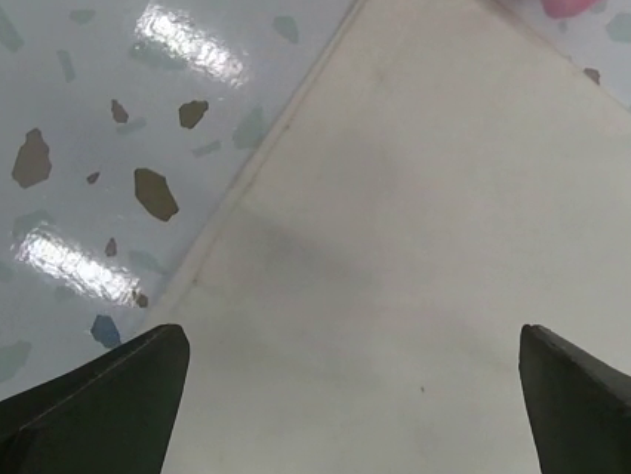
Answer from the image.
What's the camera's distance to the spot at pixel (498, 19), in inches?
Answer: approx. 9.0 inches
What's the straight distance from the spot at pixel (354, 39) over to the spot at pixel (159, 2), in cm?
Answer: approx. 7.2 centimetres
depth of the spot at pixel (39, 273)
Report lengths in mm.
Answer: approx. 222 millimetres
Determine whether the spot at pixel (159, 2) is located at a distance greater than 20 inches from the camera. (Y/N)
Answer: N
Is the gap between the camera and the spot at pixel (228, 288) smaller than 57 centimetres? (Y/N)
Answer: Y
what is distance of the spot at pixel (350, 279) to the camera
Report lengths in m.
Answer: approx. 0.236 metres
